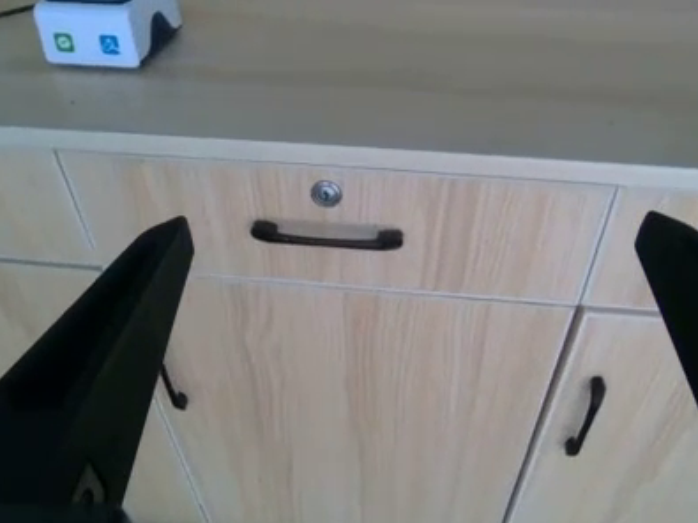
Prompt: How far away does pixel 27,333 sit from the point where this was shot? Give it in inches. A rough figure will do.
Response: 20 inches

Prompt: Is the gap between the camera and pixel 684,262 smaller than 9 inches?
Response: Yes

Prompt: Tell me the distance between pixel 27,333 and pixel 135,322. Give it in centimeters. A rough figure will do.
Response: 49 centimeters

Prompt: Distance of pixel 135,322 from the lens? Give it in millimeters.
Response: 93 millimeters

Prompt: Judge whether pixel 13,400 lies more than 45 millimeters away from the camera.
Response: Yes

